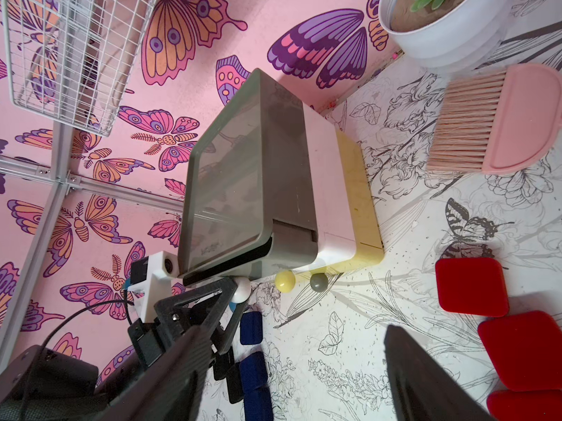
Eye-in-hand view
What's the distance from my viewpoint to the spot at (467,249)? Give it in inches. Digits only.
10.2
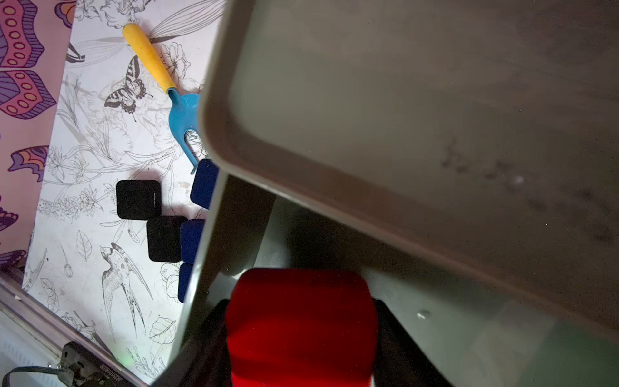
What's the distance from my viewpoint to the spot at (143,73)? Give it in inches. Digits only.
12.6
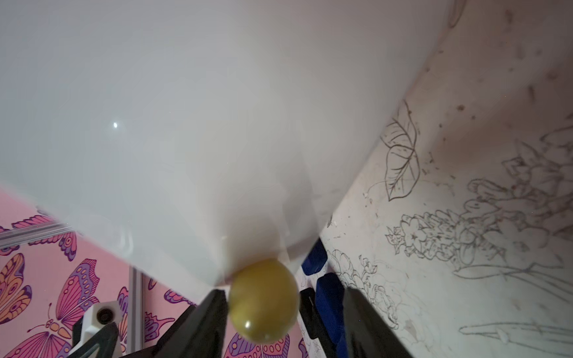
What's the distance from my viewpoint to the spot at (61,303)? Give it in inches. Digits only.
23.2
